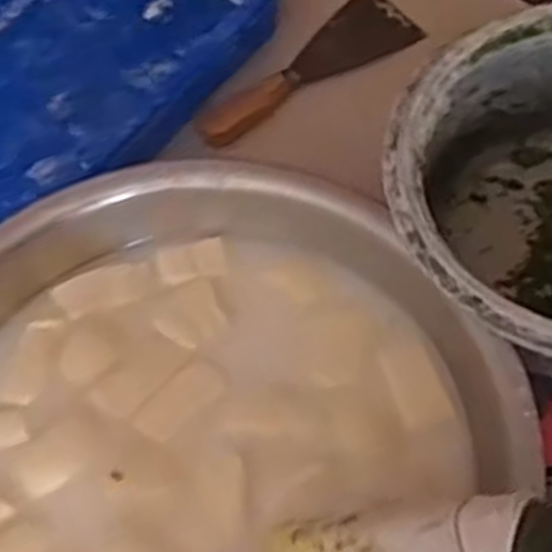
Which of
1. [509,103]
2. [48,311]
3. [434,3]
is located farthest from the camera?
[434,3]

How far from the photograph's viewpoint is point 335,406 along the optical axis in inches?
23.64

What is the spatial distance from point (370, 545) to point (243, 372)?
0.582 feet

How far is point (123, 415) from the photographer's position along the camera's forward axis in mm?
618

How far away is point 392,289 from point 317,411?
9.6cm

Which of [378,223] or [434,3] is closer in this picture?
[378,223]

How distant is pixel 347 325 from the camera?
0.625 m

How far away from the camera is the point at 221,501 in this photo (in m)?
0.592

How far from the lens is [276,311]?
63.7cm

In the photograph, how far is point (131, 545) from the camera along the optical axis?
58.9 centimetres

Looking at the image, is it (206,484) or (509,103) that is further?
(509,103)

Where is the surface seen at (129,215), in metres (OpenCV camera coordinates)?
(-0.098, -0.041, 0.676)

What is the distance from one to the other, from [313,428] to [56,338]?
17.7 centimetres

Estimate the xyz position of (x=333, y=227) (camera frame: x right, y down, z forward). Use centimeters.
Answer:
(3.9, -3.2, 66.1)

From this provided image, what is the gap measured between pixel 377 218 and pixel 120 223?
17.9 cm

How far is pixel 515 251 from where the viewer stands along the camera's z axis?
723 millimetres

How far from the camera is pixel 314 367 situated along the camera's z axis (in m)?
0.614

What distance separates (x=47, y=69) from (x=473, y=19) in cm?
36.9

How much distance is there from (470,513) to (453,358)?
0.575ft

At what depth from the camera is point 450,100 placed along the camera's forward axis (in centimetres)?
66.1

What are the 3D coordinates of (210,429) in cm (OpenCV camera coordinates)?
(-4.0, 9.5, 60.9)

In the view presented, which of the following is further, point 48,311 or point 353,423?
point 48,311

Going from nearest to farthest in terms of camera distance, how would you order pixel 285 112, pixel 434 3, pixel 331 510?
pixel 331 510 → pixel 285 112 → pixel 434 3
